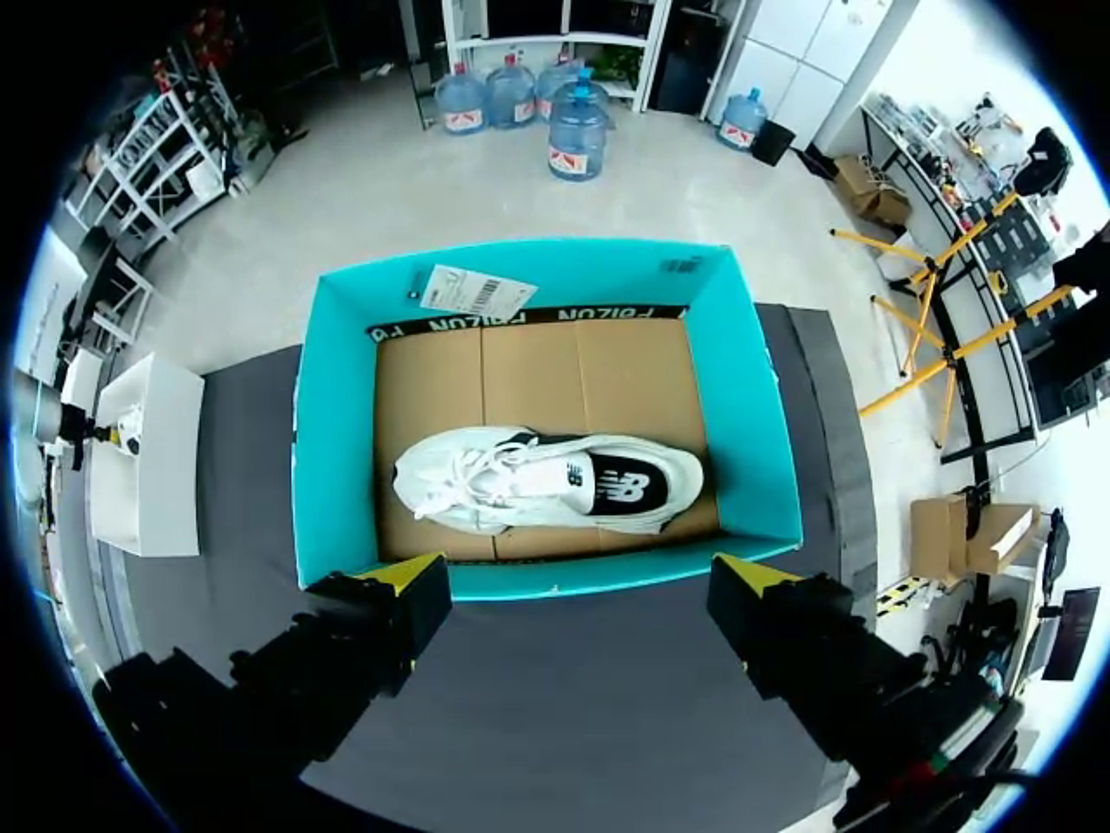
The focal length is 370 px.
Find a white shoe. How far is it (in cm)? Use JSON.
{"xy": [483, 481], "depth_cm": 30.0}
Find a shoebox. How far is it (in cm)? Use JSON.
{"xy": [621, 337], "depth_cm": 43.2}
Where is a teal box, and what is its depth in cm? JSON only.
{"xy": [365, 299], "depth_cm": 31.4}
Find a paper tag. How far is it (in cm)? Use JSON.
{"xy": [457, 290], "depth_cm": 33.5}
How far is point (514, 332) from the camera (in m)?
0.423
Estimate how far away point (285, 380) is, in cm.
39.1
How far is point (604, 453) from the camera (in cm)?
34.0
